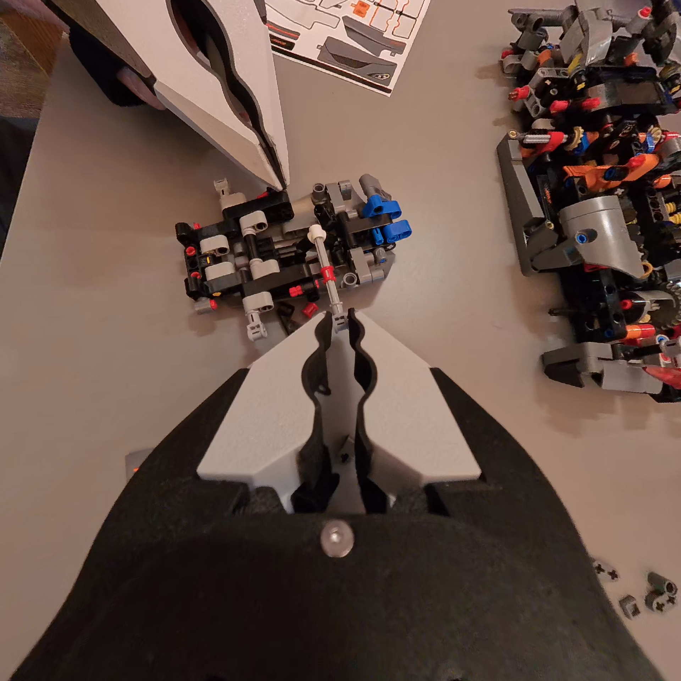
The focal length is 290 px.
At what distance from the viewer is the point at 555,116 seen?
0.190 metres

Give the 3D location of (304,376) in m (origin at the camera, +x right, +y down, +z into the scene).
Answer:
(-0.012, 0.011, 0.091)

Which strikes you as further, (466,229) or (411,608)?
(466,229)

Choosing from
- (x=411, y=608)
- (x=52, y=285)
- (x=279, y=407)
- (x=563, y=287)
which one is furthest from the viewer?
(x=563, y=287)

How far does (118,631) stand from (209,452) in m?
0.031

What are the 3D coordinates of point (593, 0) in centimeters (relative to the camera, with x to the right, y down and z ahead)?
(14.8, -19.8, 16.6)

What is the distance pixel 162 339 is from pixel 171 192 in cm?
9.5

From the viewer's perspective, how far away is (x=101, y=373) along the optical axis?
0.157m

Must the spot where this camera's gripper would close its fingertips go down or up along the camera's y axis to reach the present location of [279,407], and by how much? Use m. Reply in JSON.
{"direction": "down", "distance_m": 0.034}

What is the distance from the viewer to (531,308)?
184 mm

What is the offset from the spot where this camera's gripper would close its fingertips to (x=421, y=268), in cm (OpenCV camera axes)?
(5.2, -3.2, 3.2)

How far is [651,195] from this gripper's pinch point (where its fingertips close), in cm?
19.7

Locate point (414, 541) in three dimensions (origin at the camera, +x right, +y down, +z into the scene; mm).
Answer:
(13, 35, 49)

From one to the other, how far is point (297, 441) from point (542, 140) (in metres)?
0.233

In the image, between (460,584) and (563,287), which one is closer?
(460,584)

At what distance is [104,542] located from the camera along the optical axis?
0.170 feet

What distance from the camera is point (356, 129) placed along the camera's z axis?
20.2 cm

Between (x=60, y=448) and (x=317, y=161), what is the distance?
22.5cm

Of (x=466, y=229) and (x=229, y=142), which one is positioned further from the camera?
(x=466, y=229)

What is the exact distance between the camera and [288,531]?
0.050 meters

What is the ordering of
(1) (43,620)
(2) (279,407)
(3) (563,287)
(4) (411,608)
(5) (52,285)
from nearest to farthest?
(4) (411,608)
(2) (279,407)
(1) (43,620)
(5) (52,285)
(3) (563,287)

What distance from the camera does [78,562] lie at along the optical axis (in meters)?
0.138

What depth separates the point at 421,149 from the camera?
0.203 m

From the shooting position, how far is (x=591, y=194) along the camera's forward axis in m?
0.173

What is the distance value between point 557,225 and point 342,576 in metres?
0.225

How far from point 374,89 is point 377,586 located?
0.278 m

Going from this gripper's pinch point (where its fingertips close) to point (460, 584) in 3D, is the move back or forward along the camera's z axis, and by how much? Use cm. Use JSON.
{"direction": "back", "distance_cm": 10.8}
